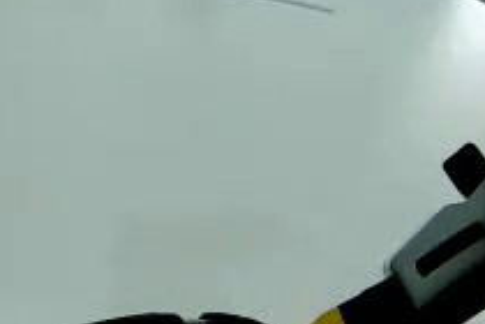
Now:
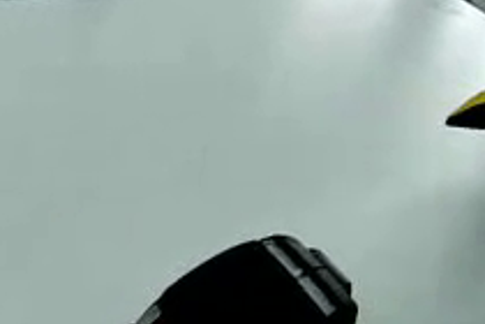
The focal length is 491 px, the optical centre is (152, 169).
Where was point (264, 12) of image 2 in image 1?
[384, 49]
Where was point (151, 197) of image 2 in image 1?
[168, 214]
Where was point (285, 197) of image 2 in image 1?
[335, 256]
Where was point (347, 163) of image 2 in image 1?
hidden
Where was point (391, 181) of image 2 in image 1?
hidden
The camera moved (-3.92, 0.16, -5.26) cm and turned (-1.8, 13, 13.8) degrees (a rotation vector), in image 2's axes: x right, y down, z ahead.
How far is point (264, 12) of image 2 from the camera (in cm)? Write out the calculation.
Same point in image 1: (384, 49)
Lens distortion: too large to triangulate
Estimated depth: about 59.5 cm
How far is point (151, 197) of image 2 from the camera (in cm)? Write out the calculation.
Same point in image 1: (168, 214)
Lens distortion: small
Corrected for the turn = (168, 214) rotated by (1.8, -13, -13.8) degrees = (65, 208)
Parallax in x = 65 - 151 = -86 px
Pixels from centre = 65 - 152 = -87 px
Depth = (focal length * move right - pixels from centre * move ahead) / parallax = (491 * (-3.92) - (-87) * (-5.26)) / (-86) = (-1924.72 - 457.62) / (-86) = -2382.34 / (-86) = 27.7 cm
